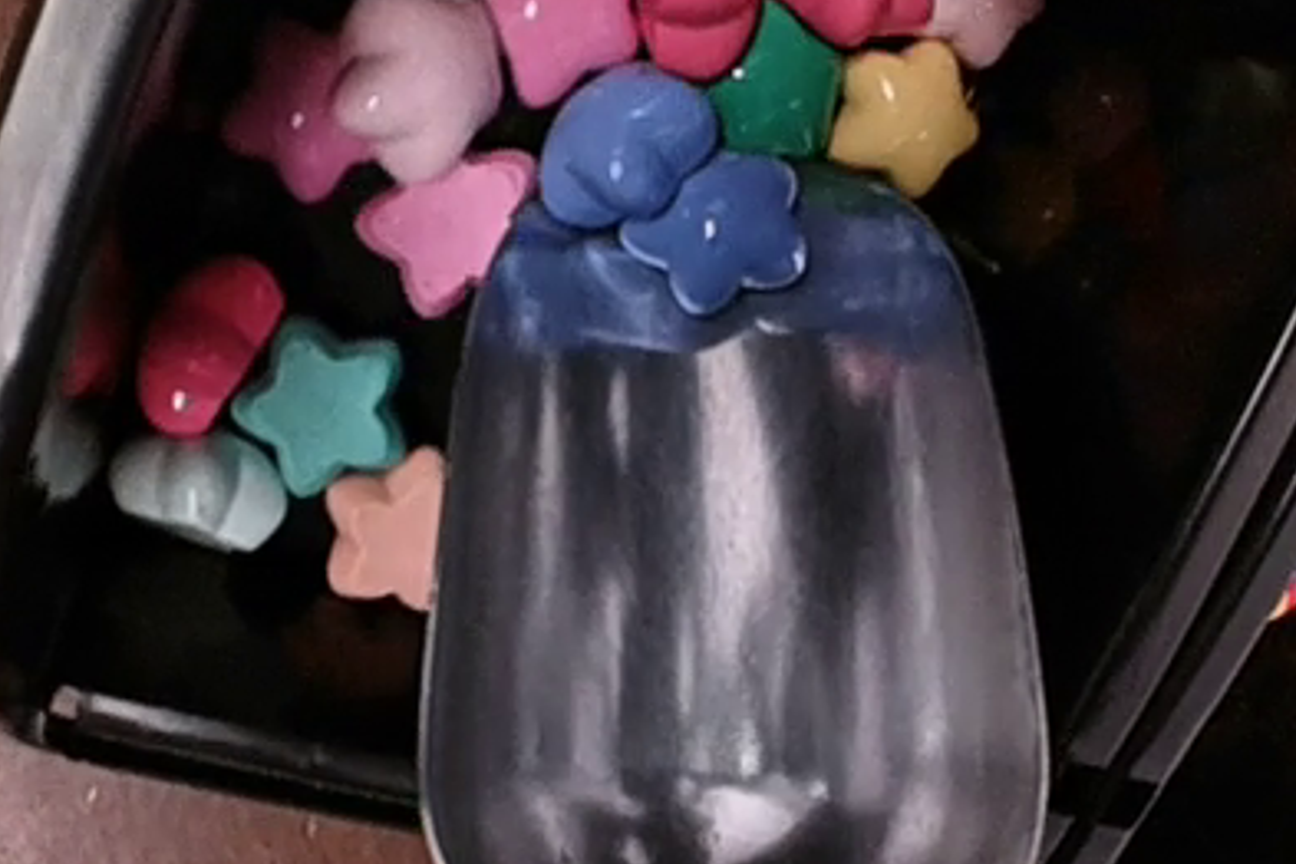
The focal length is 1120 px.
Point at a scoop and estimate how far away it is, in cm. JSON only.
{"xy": [737, 720], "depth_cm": 10.4}
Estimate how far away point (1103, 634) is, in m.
0.114
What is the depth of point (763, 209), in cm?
12.3
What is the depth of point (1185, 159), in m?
0.117
